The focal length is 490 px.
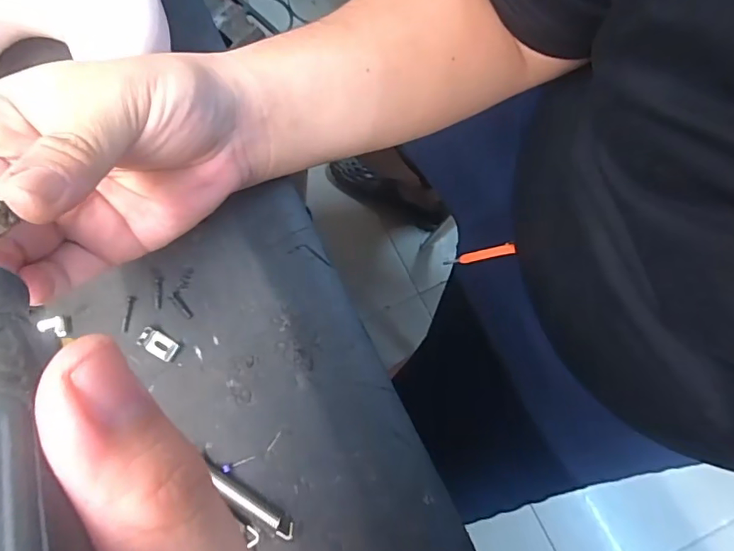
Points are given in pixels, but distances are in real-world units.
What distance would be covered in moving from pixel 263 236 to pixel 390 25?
0.148 m

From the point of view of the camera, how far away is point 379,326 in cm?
102.3

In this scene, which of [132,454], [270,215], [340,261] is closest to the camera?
[132,454]

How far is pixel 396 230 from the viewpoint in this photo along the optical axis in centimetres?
107.3

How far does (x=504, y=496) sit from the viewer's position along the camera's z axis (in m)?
0.514

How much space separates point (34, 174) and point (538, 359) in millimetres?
458

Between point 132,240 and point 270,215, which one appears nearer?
point 132,240

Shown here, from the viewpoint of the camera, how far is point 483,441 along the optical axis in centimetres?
53.5

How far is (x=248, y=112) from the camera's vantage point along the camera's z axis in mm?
237

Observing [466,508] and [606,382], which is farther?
[466,508]

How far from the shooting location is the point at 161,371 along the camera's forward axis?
25.5 centimetres

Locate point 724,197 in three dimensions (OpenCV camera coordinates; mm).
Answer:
(149, -34, 219)

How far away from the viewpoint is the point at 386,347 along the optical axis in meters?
1.006

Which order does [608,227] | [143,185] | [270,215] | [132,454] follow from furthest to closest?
[608,227], [270,215], [143,185], [132,454]

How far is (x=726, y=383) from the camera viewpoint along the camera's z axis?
0.827 feet

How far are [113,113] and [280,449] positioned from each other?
17.3 cm

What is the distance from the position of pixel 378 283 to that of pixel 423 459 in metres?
0.794

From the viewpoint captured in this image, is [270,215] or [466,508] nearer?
[270,215]

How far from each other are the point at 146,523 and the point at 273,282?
0.645 feet

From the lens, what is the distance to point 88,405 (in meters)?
0.084

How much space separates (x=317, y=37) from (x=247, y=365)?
0.184m

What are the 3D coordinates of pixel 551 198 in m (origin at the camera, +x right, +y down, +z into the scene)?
(0.140, -0.061, 0.390)

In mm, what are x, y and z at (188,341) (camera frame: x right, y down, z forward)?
(-97, 35, 261)
